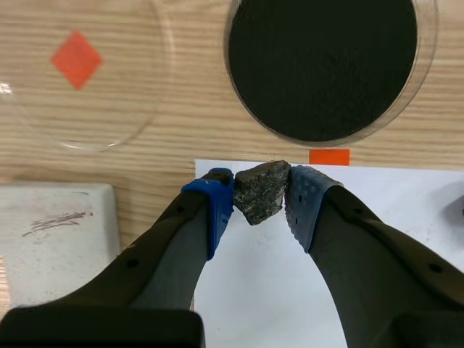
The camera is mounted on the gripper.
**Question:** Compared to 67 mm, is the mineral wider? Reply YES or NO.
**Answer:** NO

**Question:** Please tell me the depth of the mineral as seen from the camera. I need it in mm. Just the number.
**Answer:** 140

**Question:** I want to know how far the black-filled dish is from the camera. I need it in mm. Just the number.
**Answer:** 131

